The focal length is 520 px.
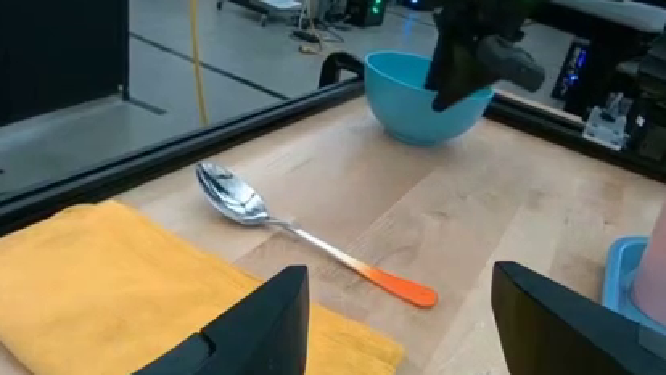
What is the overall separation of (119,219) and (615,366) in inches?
13.16

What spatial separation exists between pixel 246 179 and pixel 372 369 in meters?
0.224

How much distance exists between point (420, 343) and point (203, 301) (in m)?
0.134

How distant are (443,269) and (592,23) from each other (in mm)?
968

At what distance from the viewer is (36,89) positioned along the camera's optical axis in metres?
2.107

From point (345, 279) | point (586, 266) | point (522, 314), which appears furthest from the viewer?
point (586, 266)

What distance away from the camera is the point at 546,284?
9.1cm

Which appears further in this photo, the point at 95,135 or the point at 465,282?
the point at 95,135

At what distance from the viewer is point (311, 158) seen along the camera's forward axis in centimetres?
51.2

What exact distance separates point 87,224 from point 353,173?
24.4cm

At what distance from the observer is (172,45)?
132.57 inches

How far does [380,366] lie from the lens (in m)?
0.281

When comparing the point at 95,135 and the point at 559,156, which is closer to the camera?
the point at 559,156

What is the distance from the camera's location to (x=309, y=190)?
1.500 ft

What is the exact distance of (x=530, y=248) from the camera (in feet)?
1.463

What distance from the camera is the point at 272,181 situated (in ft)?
1.503

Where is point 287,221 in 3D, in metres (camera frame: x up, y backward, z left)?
(-0.027, -0.410, 0.036)

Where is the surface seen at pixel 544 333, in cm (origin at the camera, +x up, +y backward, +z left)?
(-2.4, -8.2, -3.4)

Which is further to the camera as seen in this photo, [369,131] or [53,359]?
[369,131]

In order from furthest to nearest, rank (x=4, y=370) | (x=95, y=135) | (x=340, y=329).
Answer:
(x=95, y=135) → (x=340, y=329) → (x=4, y=370)

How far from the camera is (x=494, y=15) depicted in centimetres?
44.1

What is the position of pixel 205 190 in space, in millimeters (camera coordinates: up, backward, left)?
(-2, -396, 96)

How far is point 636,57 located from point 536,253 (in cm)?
79.6
